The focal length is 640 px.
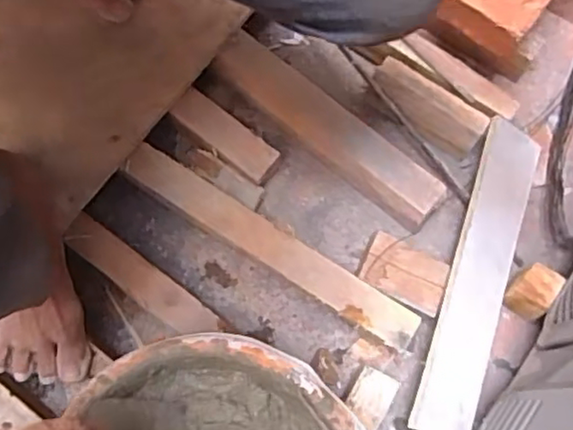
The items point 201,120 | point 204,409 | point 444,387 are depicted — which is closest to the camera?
point 204,409

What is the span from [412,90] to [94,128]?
33.6cm

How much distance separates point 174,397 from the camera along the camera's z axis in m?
0.526

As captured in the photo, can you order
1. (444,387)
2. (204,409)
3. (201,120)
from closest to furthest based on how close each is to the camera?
(204,409) → (444,387) → (201,120)

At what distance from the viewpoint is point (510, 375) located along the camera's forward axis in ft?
2.144

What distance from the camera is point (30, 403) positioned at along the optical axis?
60.0 cm

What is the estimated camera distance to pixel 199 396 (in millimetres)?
515

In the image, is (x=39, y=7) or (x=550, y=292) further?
(x=39, y=7)

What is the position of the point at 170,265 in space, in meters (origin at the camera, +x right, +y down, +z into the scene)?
(-0.124, 0.054, 0.685)

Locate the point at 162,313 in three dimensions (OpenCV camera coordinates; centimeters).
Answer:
(-12.0, 9.5, 61.6)

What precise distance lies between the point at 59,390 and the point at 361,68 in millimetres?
462

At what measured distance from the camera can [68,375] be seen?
0.573 meters

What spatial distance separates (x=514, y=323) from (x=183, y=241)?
35.5cm

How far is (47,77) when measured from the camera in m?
0.673

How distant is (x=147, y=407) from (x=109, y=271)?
0.171m

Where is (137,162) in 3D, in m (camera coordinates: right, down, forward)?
(-0.152, -0.054, 0.653)

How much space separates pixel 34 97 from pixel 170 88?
0.467 ft

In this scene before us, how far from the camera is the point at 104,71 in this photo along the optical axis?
2.224 ft

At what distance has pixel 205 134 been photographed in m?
0.666

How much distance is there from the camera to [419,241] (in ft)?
2.291

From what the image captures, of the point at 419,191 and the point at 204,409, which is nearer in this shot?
the point at 204,409

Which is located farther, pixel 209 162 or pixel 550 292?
pixel 209 162

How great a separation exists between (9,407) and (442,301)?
1.376 ft
